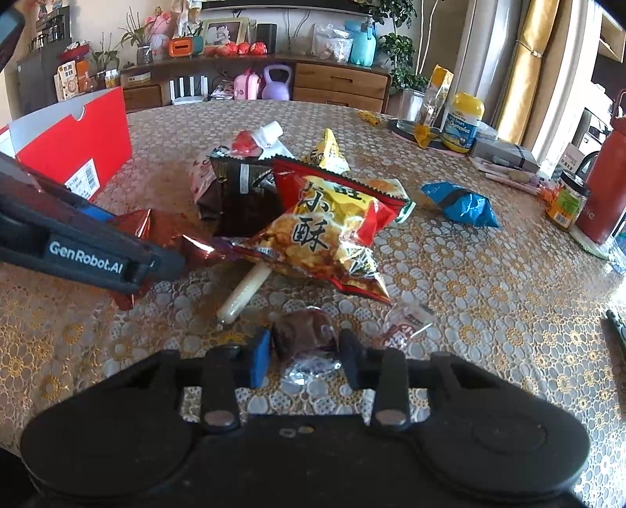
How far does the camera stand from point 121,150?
312 millimetres

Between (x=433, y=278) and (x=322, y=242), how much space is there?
0.117 meters

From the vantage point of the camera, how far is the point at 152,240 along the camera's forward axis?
0.161m

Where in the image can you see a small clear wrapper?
(407, 324)

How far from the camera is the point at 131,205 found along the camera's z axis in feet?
0.862

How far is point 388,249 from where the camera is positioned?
0.817 ft

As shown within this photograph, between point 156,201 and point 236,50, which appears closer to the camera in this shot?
point 156,201

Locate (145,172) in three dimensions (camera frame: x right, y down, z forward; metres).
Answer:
(-0.201, -0.117, 0.312)

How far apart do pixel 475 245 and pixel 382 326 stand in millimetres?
162

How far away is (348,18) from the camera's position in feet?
4.245

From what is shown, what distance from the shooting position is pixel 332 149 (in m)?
0.293

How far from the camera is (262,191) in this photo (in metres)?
0.219

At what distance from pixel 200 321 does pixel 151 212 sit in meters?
0.078

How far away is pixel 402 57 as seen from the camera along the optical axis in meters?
1.297

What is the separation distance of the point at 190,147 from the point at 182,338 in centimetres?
30.3

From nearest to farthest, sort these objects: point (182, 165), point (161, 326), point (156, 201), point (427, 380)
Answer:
point (427, 380) < point (161, 326) < point (156, 201) < point (182, 165)

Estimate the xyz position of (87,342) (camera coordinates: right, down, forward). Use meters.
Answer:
(-0.151, 0.052, 0.154)

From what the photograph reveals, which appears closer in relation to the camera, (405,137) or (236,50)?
(405,137)
